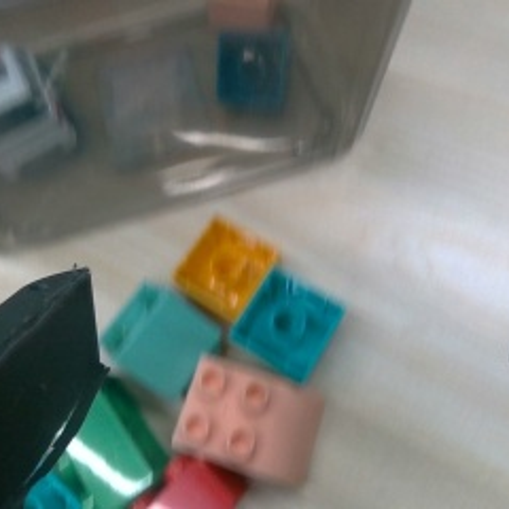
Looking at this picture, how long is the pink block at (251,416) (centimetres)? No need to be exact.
About 5 cm.
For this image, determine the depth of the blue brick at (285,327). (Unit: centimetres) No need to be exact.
Roughly 17 cm from the viewpoint.
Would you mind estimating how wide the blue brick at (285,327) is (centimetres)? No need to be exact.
3 cm, roughly.
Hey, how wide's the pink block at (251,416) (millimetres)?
roughly 33 mm
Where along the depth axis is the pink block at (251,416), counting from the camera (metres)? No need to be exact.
The camera is 0.16 m from the pink block at (251,416).
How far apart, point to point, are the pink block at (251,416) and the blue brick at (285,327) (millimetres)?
Looks like 34 mm.
